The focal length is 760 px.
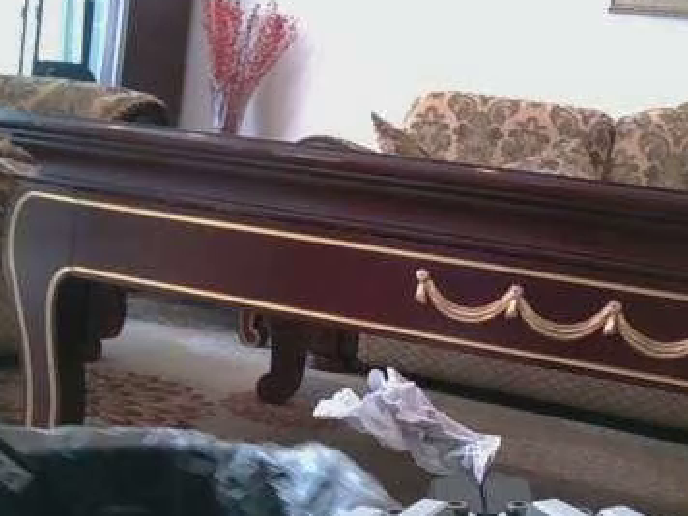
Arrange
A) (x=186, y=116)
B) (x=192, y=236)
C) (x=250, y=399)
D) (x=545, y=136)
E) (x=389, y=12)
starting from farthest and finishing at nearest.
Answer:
(x=186, y=116) > (x=389, y=12) > (x=545, y=136) > (x=250, y=399) > (x=192, y=236)

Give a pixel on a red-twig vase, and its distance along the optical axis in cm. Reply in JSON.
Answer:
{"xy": [240, 64], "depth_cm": 324.7}

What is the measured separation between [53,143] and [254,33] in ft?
7.695

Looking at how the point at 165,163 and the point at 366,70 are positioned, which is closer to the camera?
the point at 165,163

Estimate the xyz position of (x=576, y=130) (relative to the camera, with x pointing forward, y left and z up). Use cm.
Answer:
(253.3, -79.1, 43.4)

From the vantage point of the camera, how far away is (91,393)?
64.32 inches

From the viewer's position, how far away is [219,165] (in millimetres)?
974

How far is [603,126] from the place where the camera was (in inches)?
100.04

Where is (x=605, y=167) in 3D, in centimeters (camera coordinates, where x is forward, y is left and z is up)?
(248.4, -87.8, 30.6)

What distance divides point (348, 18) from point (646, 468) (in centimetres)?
228.9

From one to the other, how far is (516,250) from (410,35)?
2439mm

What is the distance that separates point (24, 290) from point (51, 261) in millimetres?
60

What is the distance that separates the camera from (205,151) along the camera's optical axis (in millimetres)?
972

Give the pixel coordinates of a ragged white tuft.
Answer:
(406, 418)

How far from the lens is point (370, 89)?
10.430ft

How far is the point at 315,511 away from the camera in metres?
0.347

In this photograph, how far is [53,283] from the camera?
1106mm

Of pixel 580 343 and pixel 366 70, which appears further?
pixel 366 70

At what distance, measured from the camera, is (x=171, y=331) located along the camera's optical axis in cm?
251.2
